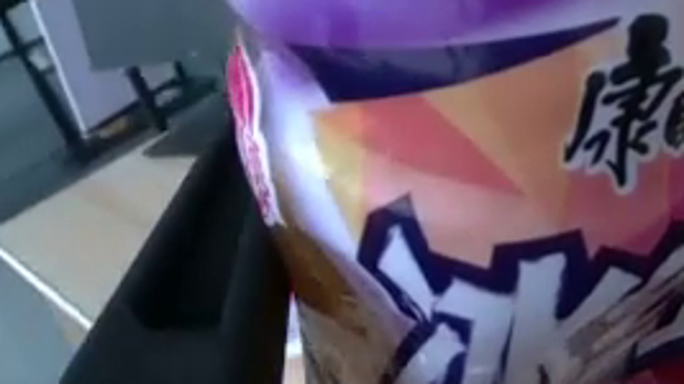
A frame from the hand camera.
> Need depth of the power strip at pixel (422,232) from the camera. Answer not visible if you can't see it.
not visible
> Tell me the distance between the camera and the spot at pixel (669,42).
about 6.3 centimeters
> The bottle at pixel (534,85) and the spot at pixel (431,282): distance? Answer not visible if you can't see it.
about 2.2 centimeters
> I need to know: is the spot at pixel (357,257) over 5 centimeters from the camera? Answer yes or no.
yes
